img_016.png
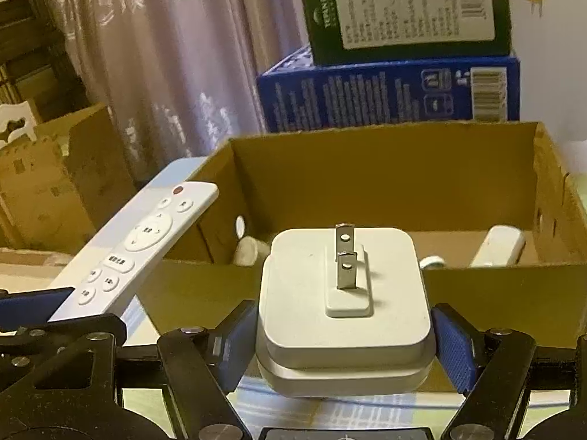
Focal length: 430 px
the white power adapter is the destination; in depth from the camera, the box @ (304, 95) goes closer
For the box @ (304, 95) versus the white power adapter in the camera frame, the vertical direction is up.
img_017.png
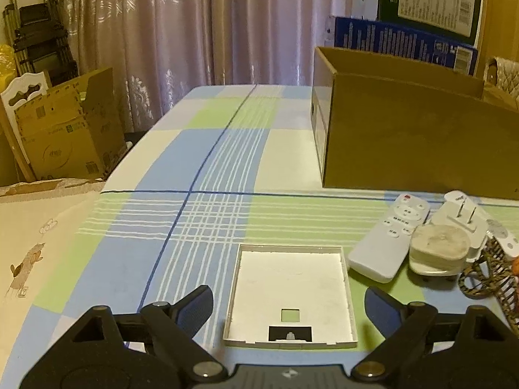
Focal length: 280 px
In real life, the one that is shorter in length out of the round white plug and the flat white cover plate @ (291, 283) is the round white plug.
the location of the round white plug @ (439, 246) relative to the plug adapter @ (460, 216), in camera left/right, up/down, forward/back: 4.8 cm left, 2.4 cm down and 4.0 cm back
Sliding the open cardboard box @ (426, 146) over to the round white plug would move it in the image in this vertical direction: down.
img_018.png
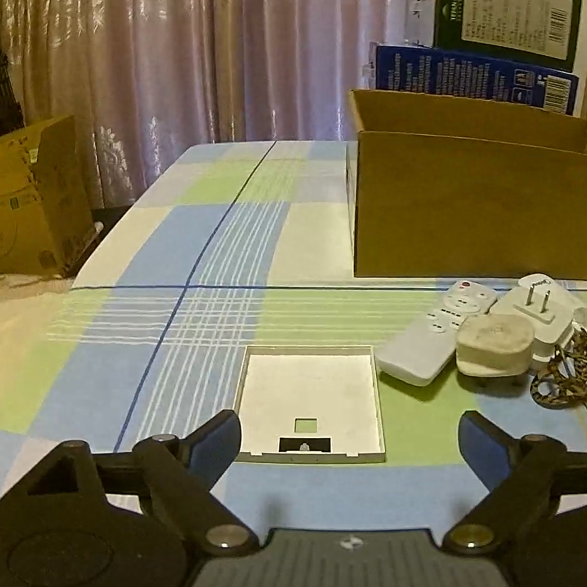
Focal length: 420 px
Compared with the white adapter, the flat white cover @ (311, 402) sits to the left in the photo.
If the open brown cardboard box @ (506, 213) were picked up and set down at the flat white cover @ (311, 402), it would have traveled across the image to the left.
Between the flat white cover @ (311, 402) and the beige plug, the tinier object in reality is the beige plug.
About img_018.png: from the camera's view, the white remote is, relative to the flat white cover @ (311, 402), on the right.
